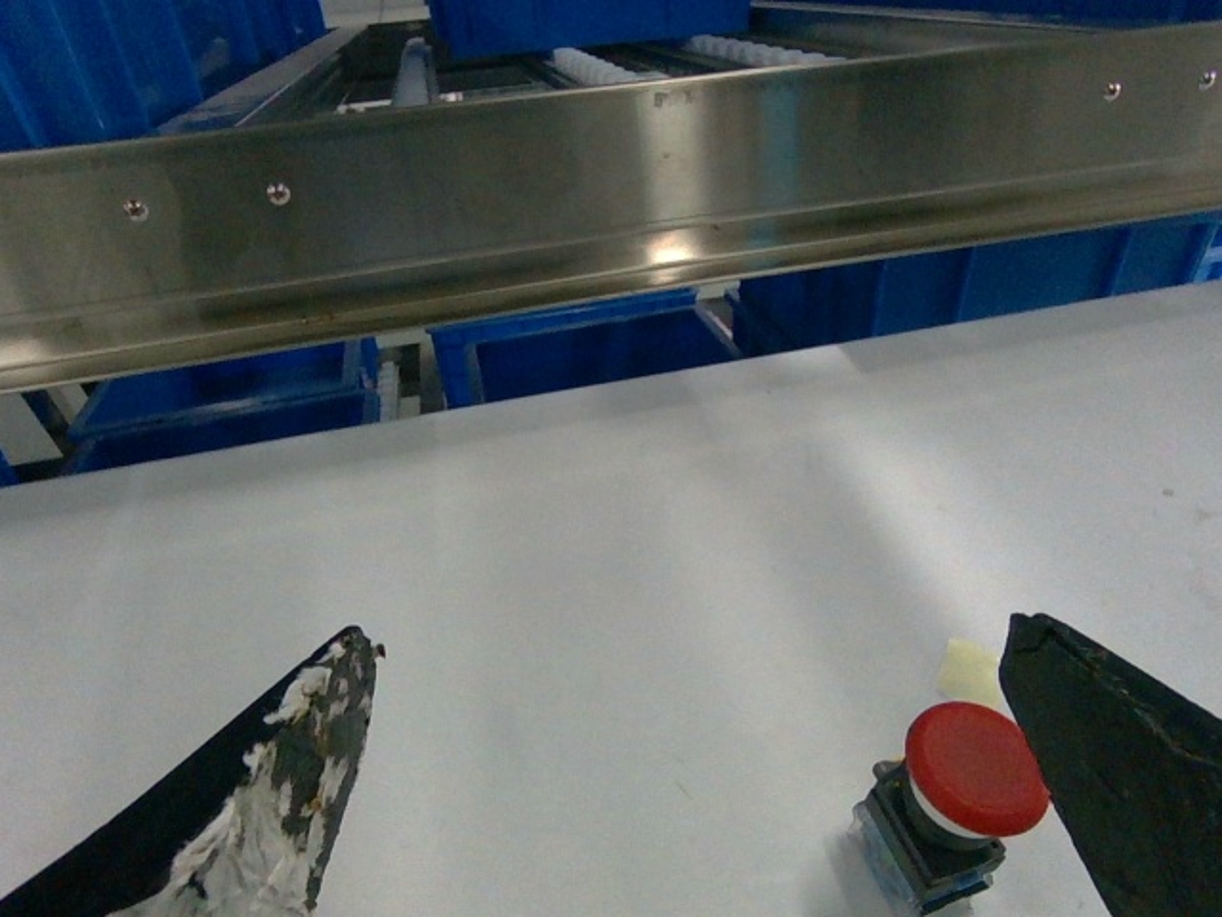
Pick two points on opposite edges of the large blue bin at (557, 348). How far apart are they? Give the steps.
Real span ≈ 36.7 cm
Edge pixels: (440, 368), (713, 323)
Apparent span = sqrt((713 - 440)^2 + (368 - 323)^2) = 277 px
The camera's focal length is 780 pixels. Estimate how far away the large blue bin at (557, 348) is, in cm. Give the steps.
Distance from the camera = focal length * real span / apparent span = 780 * 36.7 / 277 = 103.3 cm
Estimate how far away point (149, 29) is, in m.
0.349
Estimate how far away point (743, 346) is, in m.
1.014
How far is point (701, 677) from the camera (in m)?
0.314
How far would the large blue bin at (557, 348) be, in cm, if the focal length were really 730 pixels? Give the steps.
Distance from the camera = focal length * real span / apparent span = 730 * 36.7 / 277 = 96.7 cm
